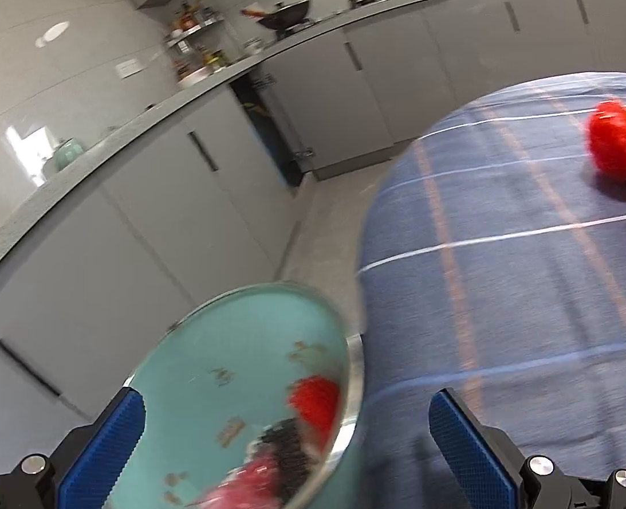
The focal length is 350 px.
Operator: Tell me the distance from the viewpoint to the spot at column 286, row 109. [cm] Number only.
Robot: 175.3
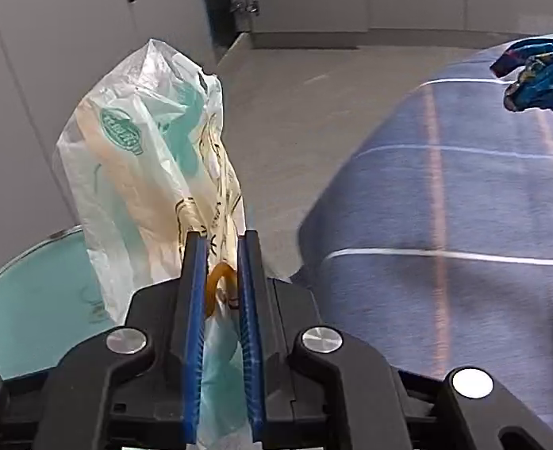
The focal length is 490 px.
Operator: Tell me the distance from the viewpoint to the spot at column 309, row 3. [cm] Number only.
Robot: 174.0
